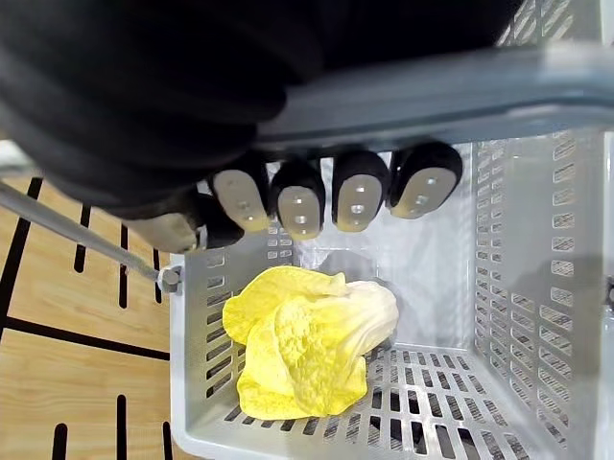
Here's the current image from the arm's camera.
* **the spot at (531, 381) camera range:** 19 cm
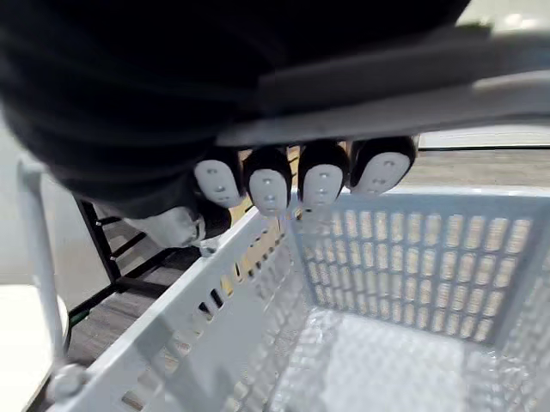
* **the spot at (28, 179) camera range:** 9 cm
